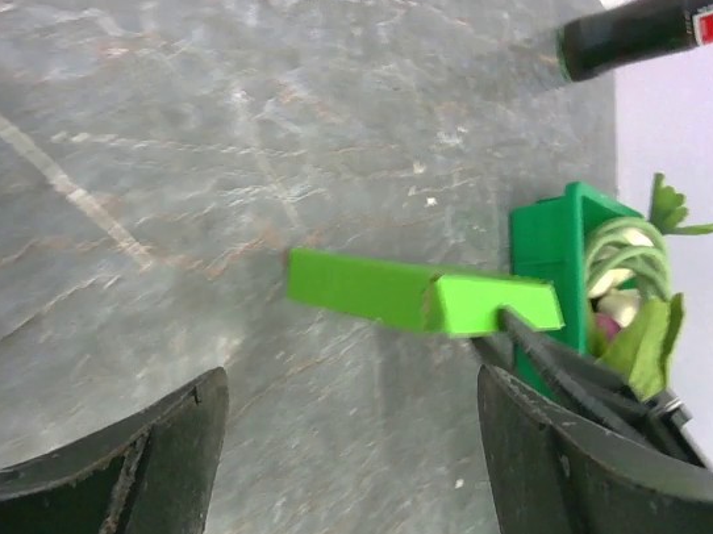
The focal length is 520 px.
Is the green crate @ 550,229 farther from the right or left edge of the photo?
Left
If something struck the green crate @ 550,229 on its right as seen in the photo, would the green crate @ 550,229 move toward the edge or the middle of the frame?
The middle
